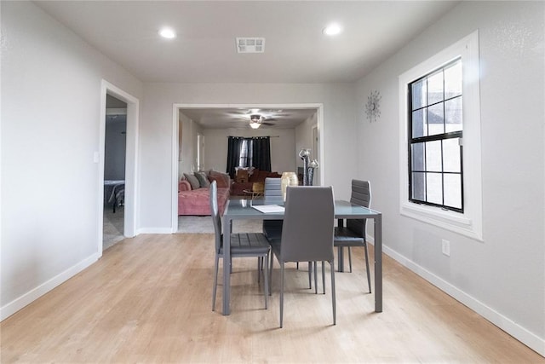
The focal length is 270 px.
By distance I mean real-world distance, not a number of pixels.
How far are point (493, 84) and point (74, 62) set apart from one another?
11.7ft

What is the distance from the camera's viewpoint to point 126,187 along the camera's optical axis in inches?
162

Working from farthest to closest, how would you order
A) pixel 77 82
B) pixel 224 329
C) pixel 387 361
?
pixel 77 82 → pixel 224 329 → pixel 387 361

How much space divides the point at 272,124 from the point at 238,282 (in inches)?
276

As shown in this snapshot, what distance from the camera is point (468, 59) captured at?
2.06 m

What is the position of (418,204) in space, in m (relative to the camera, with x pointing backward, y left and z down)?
(-2.79, -1.48, 0.22)

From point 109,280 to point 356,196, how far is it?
2.48 meters

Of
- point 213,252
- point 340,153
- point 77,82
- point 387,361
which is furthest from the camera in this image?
point 340,153

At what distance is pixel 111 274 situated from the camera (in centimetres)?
271

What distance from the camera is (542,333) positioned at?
1542 millimetres

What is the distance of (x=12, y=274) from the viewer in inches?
78.2

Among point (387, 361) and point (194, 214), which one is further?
point (194, 214)

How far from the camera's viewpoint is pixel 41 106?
225 cm

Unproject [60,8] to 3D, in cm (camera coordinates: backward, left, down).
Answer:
(-225, 173, -142)

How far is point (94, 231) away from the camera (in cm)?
308

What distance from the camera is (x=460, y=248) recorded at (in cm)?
217

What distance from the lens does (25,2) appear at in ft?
6.84

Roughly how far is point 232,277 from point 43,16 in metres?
2.78

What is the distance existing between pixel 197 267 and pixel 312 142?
5.24 m

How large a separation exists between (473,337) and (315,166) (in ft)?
5.12

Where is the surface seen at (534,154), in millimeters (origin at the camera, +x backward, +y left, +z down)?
(-1589, -1515, -158)

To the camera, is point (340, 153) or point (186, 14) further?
point (340, 153)

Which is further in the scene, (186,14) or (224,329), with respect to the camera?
(186,14)
